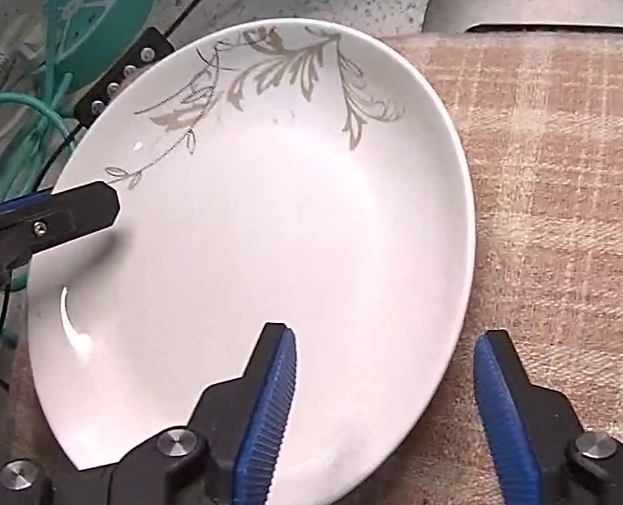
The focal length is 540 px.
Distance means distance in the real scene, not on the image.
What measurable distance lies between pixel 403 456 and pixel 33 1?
491mm

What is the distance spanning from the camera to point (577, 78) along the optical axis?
0.165 metres

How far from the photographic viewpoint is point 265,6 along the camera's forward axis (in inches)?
11.37

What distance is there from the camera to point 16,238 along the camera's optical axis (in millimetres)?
165

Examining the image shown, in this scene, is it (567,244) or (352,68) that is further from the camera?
(352,68)

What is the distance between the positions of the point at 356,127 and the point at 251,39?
56 mm

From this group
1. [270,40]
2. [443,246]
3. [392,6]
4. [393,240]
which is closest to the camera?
[443,246]

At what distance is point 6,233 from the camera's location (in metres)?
0.160

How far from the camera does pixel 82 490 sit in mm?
78

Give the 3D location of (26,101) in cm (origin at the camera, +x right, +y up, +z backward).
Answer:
(-17.5, 8.6, -28.5)

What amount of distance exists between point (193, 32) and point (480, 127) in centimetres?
20.9

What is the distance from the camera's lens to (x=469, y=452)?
5.67 inches

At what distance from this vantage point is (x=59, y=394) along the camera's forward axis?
0.606 feet

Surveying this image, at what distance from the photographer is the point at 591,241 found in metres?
0.146

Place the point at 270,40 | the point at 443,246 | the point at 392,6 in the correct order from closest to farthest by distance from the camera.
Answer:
the point at 443,246 → the point at 270,40 → the point at 392,6

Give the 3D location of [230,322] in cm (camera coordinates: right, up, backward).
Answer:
(-2.9, -2.5, -19.3)

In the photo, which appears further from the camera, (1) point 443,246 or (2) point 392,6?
(2) point 392,6

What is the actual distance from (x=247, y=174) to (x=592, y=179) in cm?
12.7

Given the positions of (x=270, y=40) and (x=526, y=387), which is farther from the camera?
(x=270, y=40)

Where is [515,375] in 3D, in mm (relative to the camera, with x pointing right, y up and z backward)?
(39, -25, -98)

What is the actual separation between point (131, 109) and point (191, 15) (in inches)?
5.22

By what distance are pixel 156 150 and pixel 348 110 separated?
0.089 metres

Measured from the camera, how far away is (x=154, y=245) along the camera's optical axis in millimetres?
218
